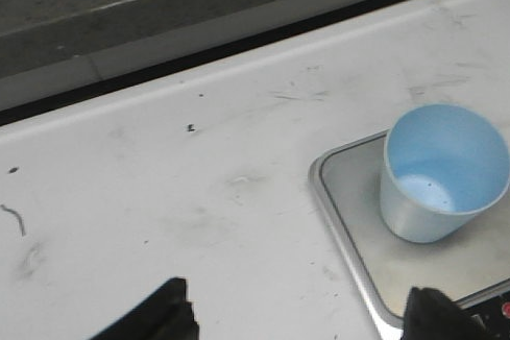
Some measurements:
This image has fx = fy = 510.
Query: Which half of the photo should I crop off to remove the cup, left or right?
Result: right
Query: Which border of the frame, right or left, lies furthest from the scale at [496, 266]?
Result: left
